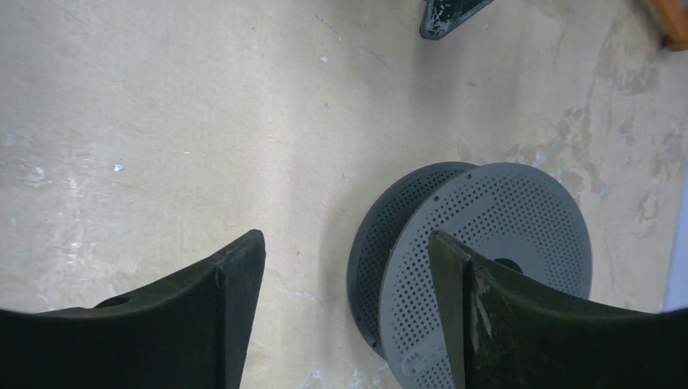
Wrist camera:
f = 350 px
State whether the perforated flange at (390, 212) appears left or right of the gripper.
right
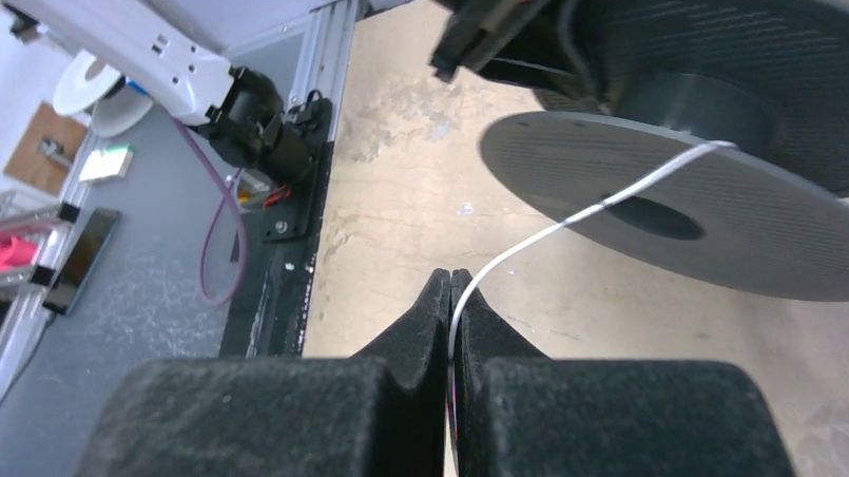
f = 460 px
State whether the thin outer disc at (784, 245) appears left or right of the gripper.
right
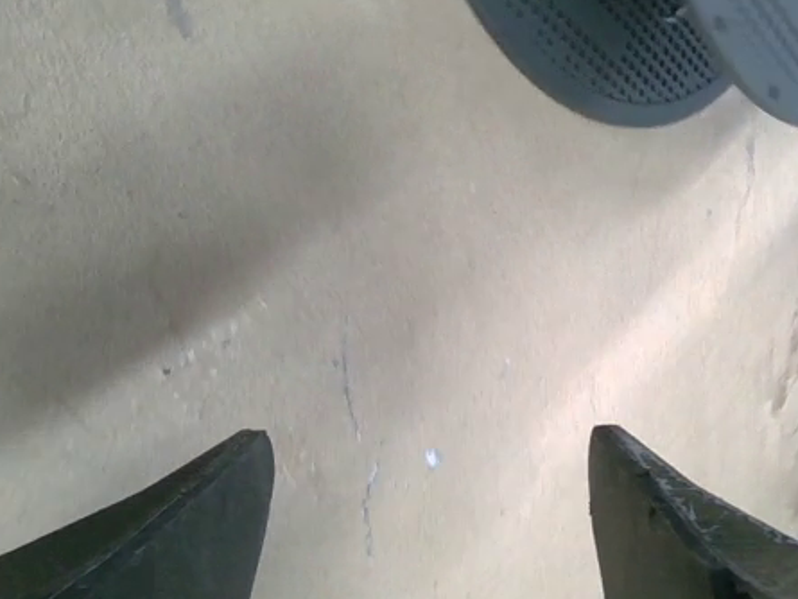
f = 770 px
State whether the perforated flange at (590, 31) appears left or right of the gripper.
right
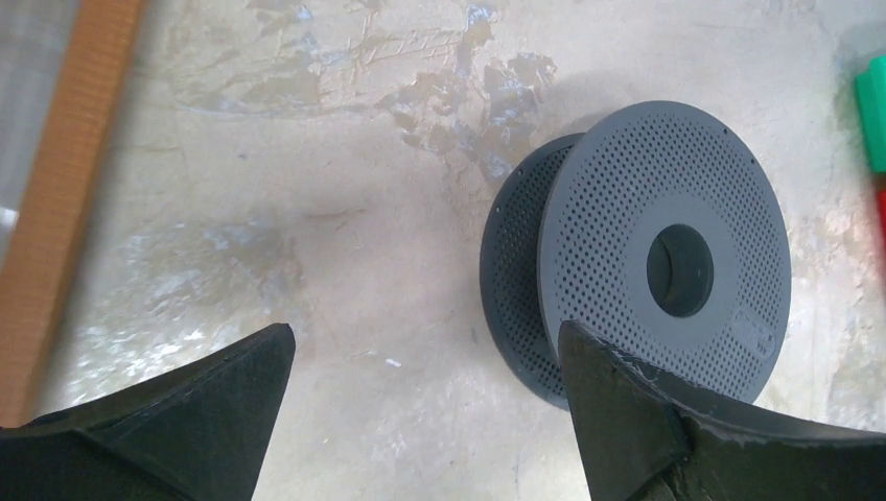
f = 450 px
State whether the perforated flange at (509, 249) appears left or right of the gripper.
right
